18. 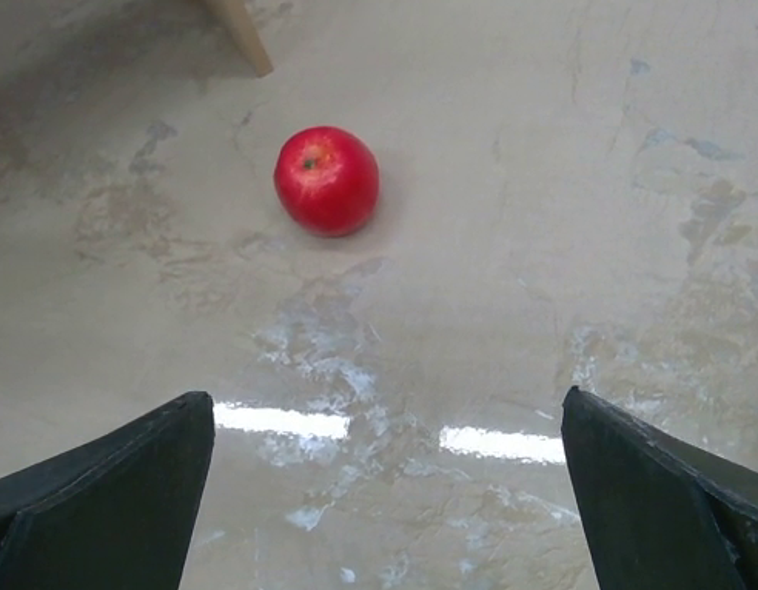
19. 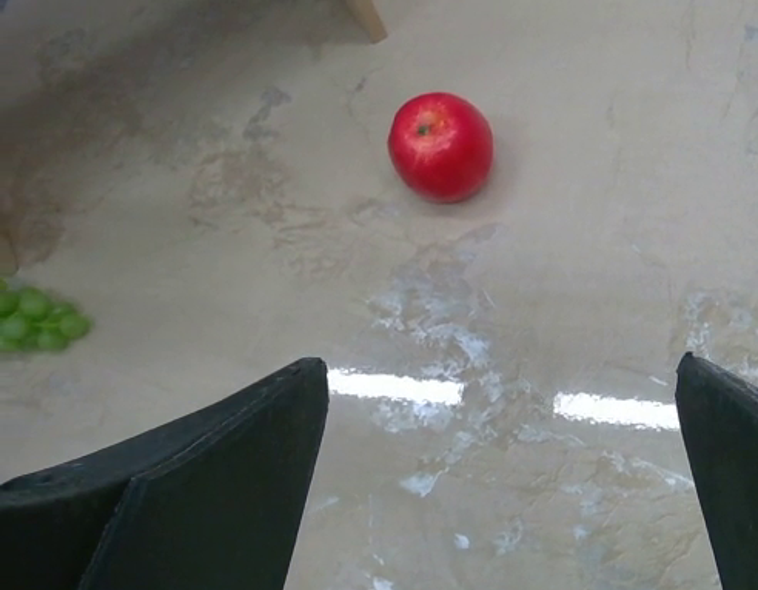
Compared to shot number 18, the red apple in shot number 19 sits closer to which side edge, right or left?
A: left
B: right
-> B
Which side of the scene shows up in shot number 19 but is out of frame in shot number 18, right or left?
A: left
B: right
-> A
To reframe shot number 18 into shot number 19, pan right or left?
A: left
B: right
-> A
